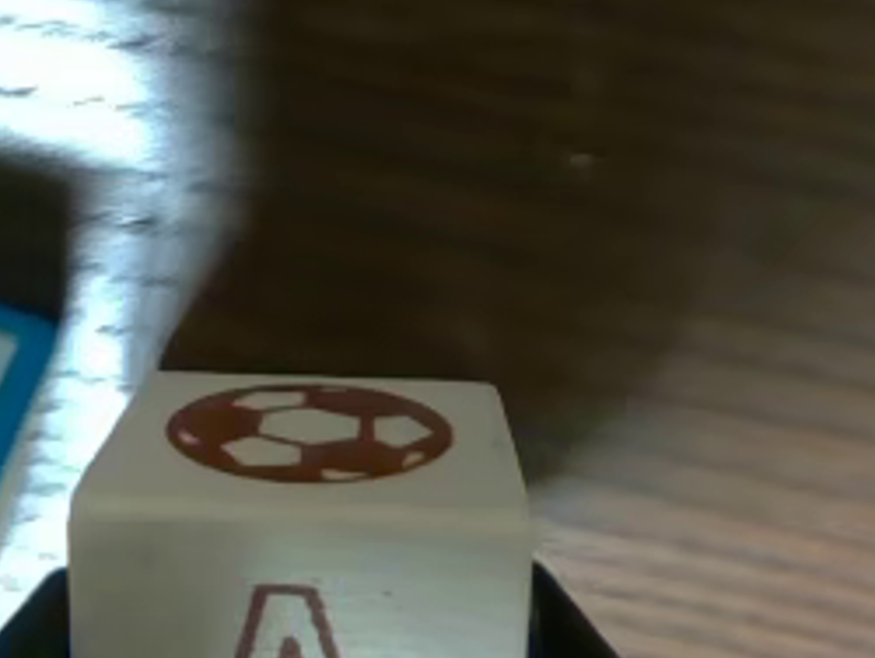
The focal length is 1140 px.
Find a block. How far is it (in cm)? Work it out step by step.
Pixel: (299, 624)
Edge pixels: (75, 628), (526, 628)
Size in the image = 526 - 75 = 451 px
Actual size ~ 3.1 cm
Depth = focal length * actual size / size in the image = 1140 * 3.1 / 451 = 7.8 cm
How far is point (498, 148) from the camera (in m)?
0.09
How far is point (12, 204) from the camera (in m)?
0.09
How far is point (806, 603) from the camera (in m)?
0.11
